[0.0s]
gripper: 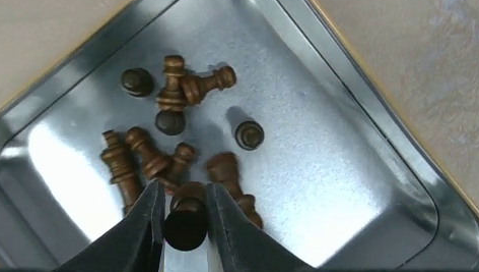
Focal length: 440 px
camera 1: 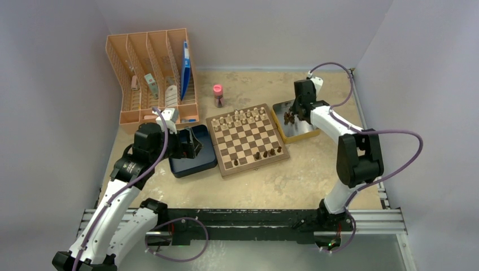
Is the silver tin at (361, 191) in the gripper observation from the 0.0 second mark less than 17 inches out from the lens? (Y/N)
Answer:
Y
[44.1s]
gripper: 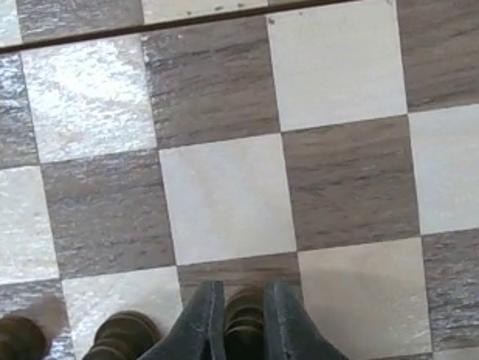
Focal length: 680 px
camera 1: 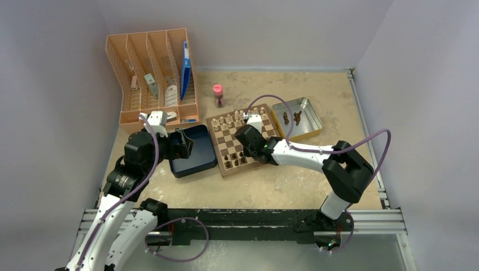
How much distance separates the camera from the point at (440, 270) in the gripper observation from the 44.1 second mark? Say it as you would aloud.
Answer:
six inches
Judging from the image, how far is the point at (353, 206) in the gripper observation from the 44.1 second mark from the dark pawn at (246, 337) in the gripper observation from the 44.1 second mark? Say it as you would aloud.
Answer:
two inches
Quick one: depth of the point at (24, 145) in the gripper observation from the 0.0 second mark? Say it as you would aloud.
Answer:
nine inches
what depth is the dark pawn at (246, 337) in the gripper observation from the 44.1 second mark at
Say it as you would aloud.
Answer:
six inches
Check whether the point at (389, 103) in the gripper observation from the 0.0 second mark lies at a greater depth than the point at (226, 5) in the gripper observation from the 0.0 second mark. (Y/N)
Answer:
N
